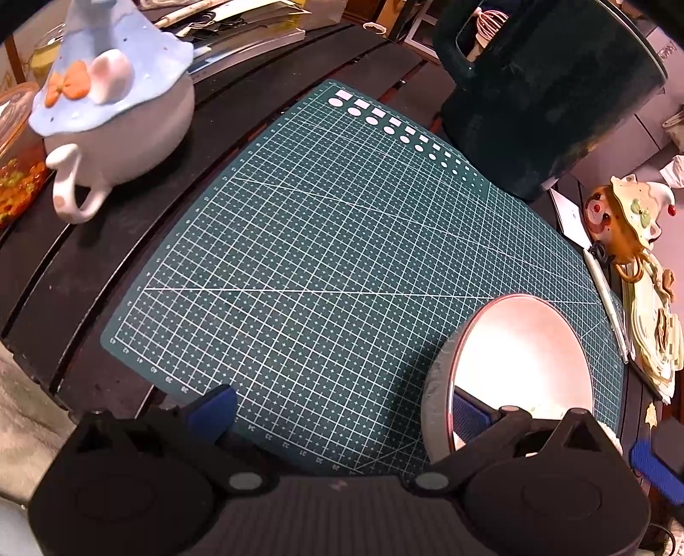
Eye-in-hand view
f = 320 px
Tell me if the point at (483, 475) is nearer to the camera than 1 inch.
no
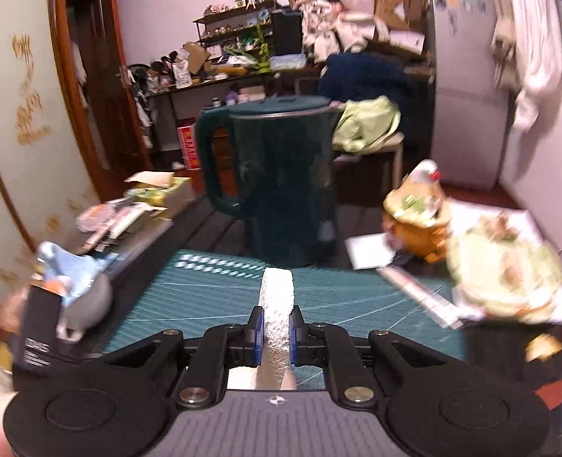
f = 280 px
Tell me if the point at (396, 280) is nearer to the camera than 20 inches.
yes
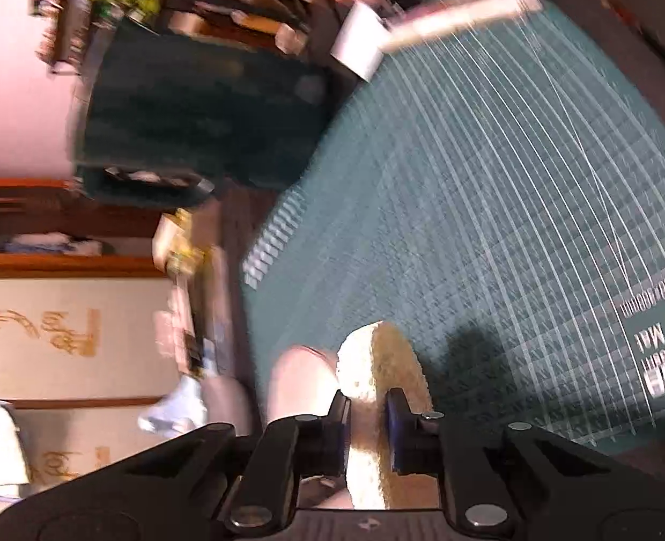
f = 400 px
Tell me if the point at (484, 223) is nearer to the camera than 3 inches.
no
